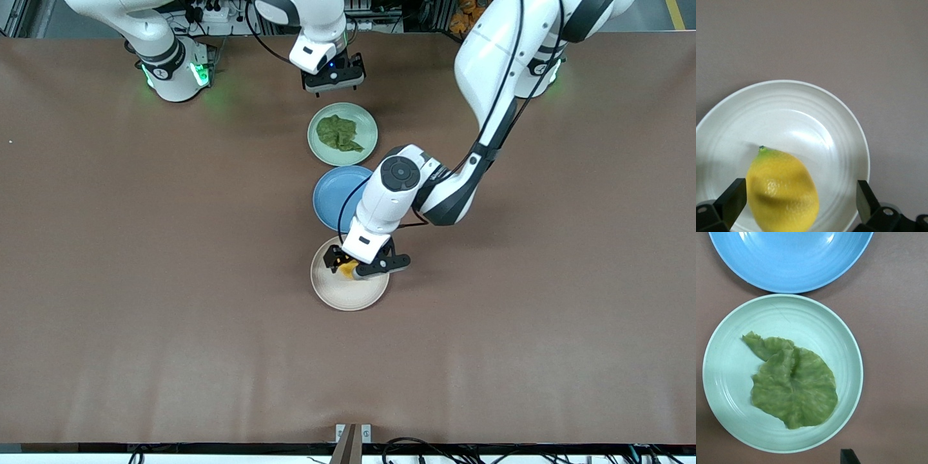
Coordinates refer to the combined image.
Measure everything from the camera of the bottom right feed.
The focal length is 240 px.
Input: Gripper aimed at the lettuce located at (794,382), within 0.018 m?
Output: nope
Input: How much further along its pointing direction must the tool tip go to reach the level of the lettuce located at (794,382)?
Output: ~5.9 in
